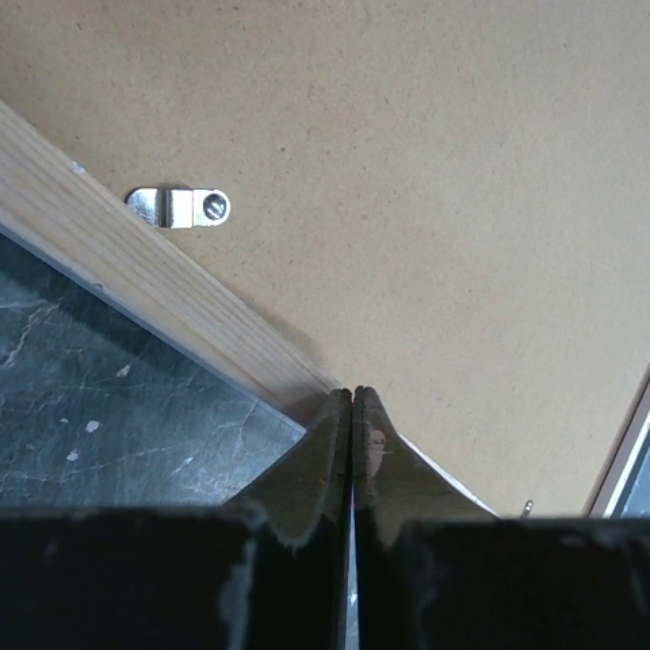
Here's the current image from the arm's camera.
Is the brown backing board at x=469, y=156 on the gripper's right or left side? right
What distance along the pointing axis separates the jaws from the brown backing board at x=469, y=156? around 3.1 in
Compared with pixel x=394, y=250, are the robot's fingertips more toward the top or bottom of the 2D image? bottom
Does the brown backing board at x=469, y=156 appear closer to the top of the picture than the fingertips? yes
